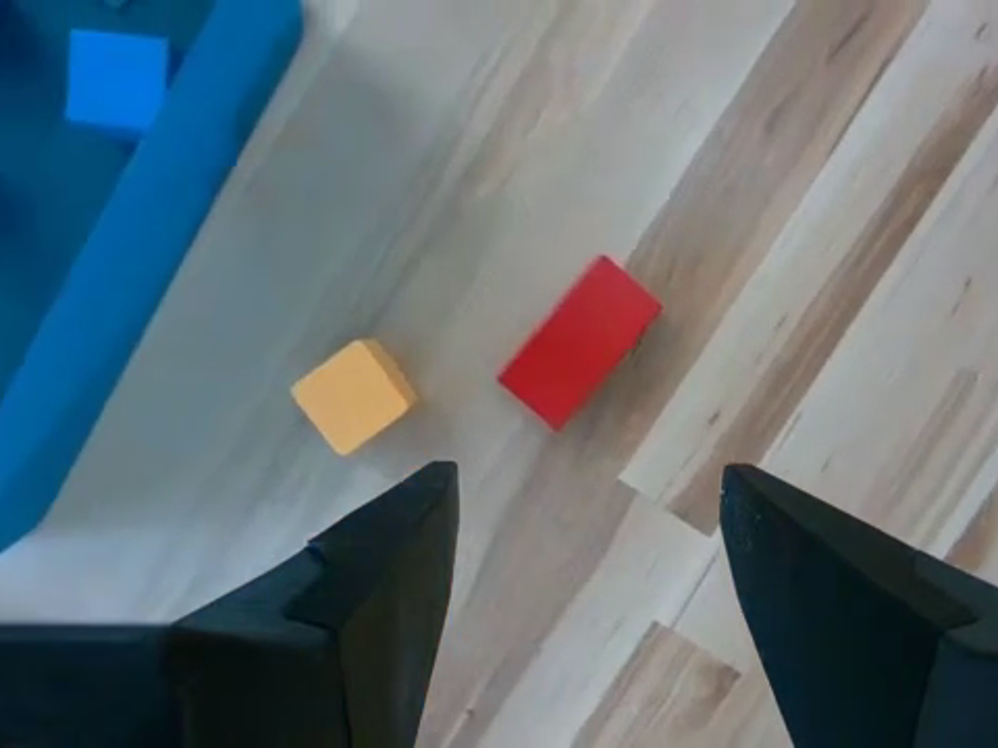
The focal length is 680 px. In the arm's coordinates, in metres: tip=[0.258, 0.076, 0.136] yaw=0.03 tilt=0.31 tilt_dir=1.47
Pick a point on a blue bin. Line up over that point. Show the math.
Blue bin: at (59, 312)
Going straight down, the gripper lands at: (555, 417)
Error right in the picture ≈ -0.139 m
Error up in the picture ≈ 0.035 m
Picture right, in the arm's axes = (cos(yaw), sin(yaw)) = (cos(0.03), sin(0.03)) = (1.000, 0.030)
Picture up, in the arm's axes = (-sin(yaw), cos(yaw)) = (-0.030, 1.000)
Move = error right × picture right + error up × picture up = -0.139 × (1.000, 0.030) + 0.035 × (-0.030, 1.000) = (-0.140, 0.031) m
Target = tip + move = (0.258, 0.076) + (-0.140, 0.031) = (0.118, 0.107) m
Distance to move = √((-0.140)² + 0.031²) = 0.143 m
Lined up before moving (within 0.02 m)? 0.143 ≥ 0.02, so no
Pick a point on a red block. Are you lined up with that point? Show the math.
Red block: at (579, 341)
Going straight down, the gripper lands at: (555, 417)
Error right in the picture ≈ 0.009 m
Error up in the picture ≈ 0.028 m
Picture right, in the arm's axes = (cos(yaw), sin(yaw)) = (cos(0.03), sin(0.03)) = (1.000, 0.030)
Picture up, in the arm's axes = (-sin(yaw), cos(yaw)) = (-0.030, 1.000)
Move = error right × picture right + error up × picture up = 0.009 × (1.000, 0.030) + 0.028 × (-0.030, 1.000) = (0.008, 0.028) m
Target = tip + move = (0.258, 0.076) + (0.008, 0.028) = (0.266, 0.104) m
Distance to move = √(0.008² + 0.028²) = 0.029 m
Lined up (within 0.02 m)? 0.029 ≥ 0.02, so no
